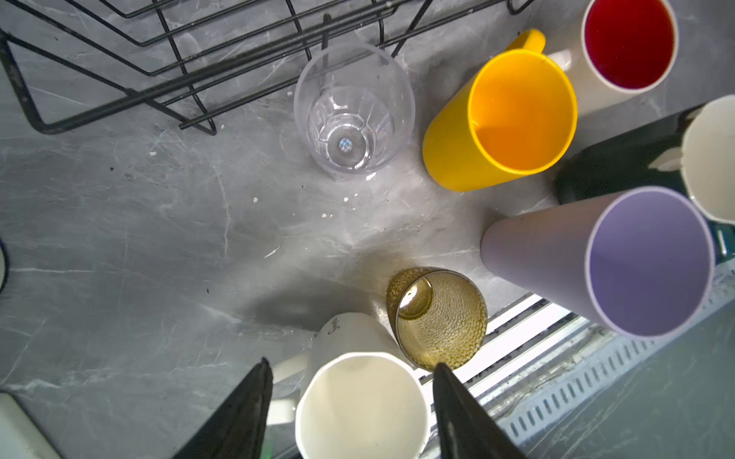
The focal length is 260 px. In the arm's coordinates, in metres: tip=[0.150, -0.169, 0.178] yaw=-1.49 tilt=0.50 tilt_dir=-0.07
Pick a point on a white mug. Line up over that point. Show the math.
White mug: pixel (366, 426)
Spot straight below the gripper: (336, 291)
Gap right in the image ≈ 0.020 m
Gap up in the image ≈ -0.079 m
Image right, in the arm's axes = (cos(yaw), sin(yaw)) = (cos(-1.49), sin(-1.49)) = (0.081, -0.997)
Image up, in the arm's axes = (-sin(yaw), cos(yaw)) = (0.997, 0.081)
Move = gap right × image right + gap up × image up = 0.020 × (0.081, -0.997) + (-0.079) × (0.997, 0.081) = (-0.077, -0.026) m
New position = tip + move = (0.150, -0.169) + (-0.077, -0.026) = (0.073, -0.195) m
Distance to move = √((-0.077)² + (-0.026)²) = 0.081 m
Lined up before the move (within 0.02 m)? 0.081 ≥ 0.02, so no
